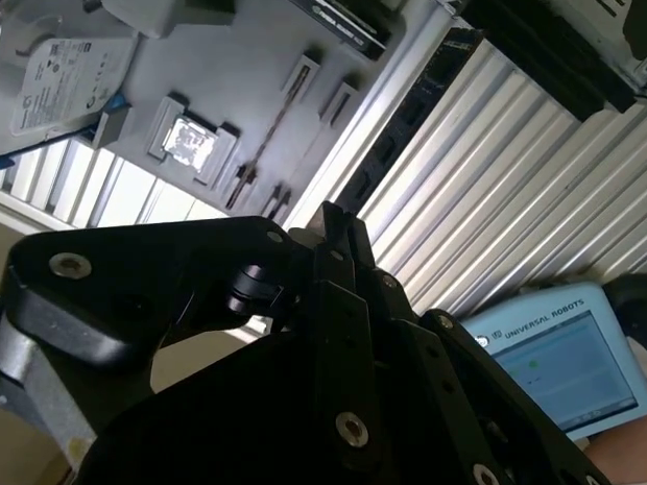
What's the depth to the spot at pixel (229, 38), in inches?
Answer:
12.3 in
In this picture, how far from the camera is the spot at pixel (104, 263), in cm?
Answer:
7.6 cm
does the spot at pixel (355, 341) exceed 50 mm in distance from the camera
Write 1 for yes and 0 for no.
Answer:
1
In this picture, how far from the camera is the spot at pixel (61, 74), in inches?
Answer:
9.5 in
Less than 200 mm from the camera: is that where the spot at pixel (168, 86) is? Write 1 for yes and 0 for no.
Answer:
0
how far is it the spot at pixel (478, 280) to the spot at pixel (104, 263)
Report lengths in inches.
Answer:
15.8 in
